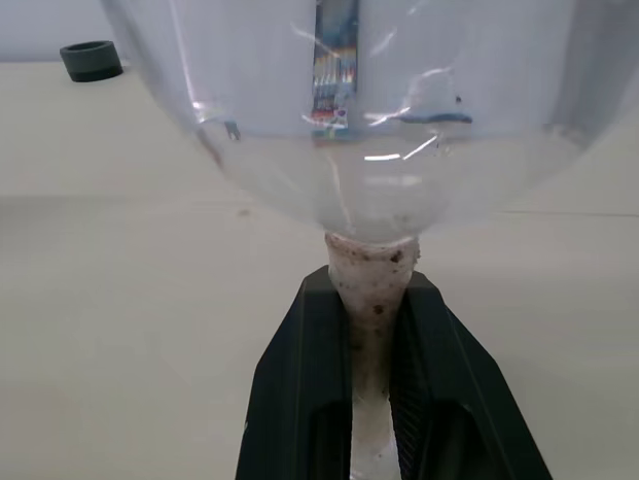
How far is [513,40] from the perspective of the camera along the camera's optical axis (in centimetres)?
13.5

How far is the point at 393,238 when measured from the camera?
0.064 metres

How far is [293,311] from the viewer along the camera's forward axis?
7.3 cm

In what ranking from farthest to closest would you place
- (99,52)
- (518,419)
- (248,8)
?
(99,52)
(248,8)
(518,419)

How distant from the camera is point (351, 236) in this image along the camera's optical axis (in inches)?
2.50

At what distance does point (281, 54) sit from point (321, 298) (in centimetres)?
8.1

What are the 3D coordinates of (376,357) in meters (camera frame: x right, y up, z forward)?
(0.011, -0.023, 0.078)

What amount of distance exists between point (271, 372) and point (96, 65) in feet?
1.862

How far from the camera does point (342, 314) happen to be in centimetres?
7.2

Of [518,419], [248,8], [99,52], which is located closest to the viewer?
[518,419]

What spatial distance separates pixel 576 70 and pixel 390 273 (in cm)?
16.1

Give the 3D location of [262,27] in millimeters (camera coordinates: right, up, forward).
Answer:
(-16, 62, 117)

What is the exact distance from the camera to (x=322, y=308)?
71 millimetres

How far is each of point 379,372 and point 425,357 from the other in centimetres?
1.7

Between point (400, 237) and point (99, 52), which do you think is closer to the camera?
point (400, 237)

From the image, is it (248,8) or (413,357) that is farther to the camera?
(248,8)

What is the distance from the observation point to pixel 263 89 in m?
0.121

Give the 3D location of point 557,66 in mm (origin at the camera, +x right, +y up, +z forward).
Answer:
(91, 67, 155)

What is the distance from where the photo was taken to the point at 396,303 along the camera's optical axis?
7.3 cm

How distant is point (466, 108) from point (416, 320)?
0.097 meters

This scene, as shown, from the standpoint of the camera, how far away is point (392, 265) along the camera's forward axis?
6.6 centimetres

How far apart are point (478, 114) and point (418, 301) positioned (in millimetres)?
98

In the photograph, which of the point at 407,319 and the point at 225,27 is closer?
the point at 407,319
